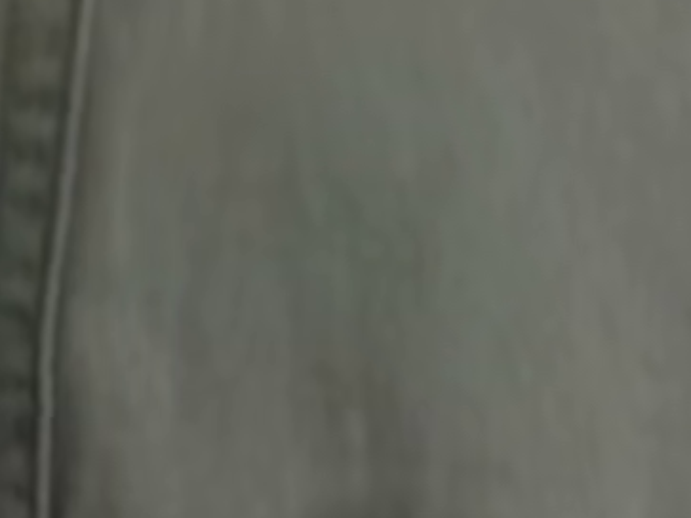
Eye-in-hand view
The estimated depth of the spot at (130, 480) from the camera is 0.142 m.
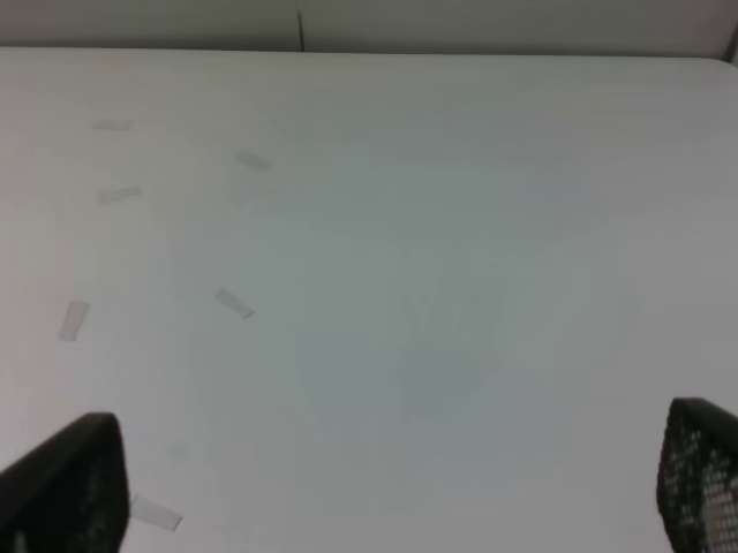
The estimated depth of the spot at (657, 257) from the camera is 0.498 m.
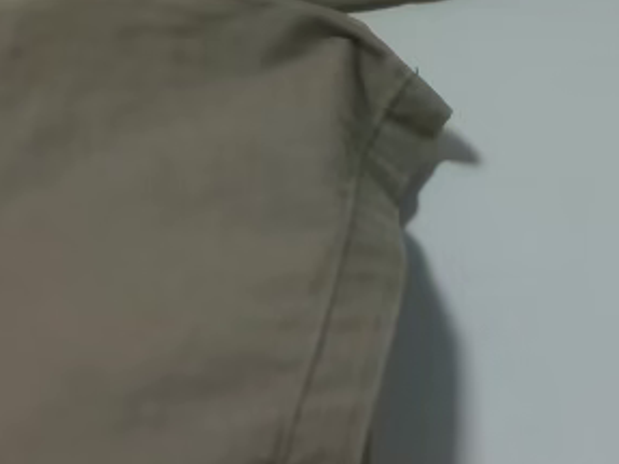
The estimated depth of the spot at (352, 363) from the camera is 0.377 m.
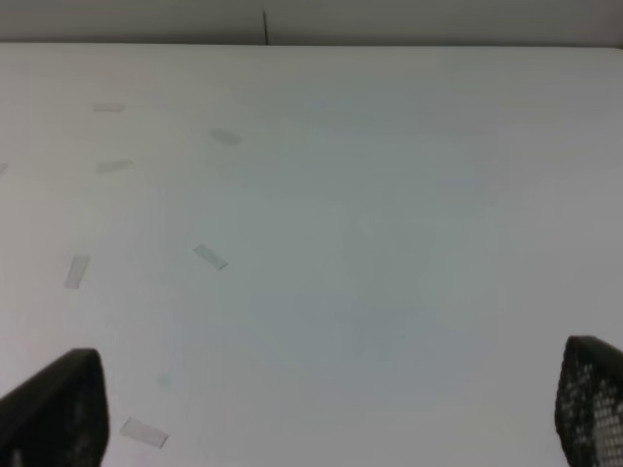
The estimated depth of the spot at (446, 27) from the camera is 0.667 m.
